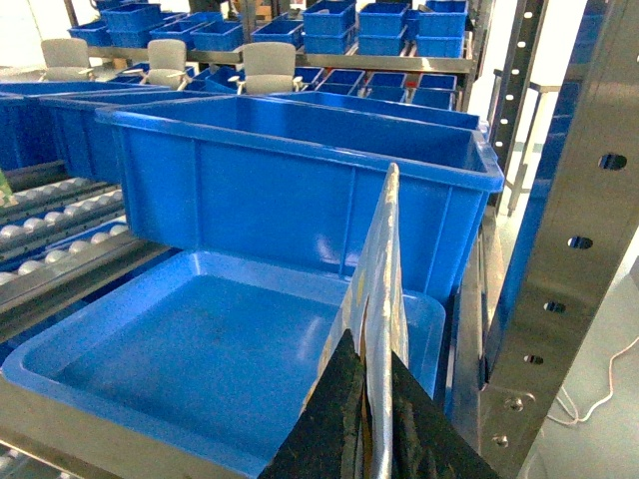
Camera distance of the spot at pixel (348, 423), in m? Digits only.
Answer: 0.069
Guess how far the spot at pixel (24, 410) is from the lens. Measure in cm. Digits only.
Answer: 30.1
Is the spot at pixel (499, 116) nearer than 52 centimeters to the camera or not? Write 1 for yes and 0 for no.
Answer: 0
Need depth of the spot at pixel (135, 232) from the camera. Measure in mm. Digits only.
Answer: 546
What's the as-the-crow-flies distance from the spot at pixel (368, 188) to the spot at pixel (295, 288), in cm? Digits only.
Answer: 14.8
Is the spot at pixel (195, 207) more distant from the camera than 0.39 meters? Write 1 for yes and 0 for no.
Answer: 1
